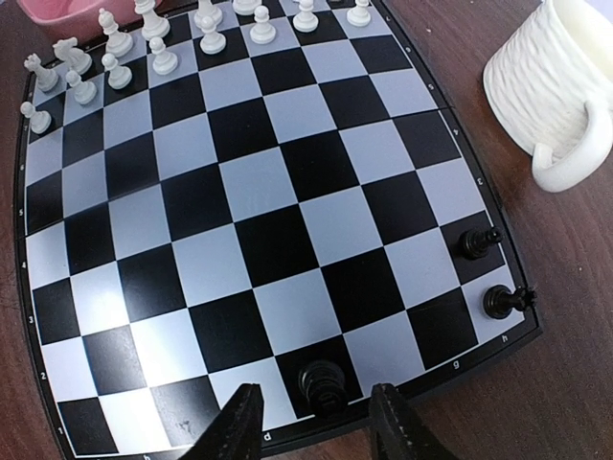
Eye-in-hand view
[INFO] depth to the surface at (366, 375): 13 centimetres.
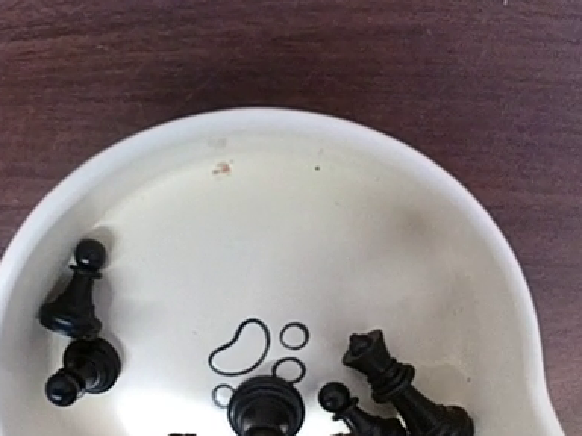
[INFO] depth to the surface at (249, 56): 13 centimetres.
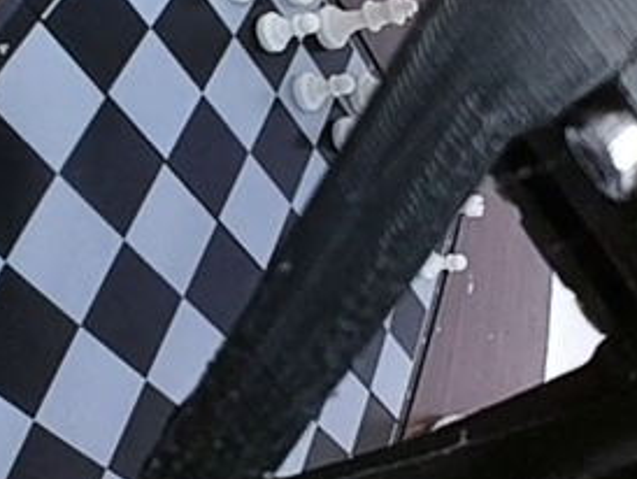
[INFO] depth to the surface at (473, 329): 50 centimetres.
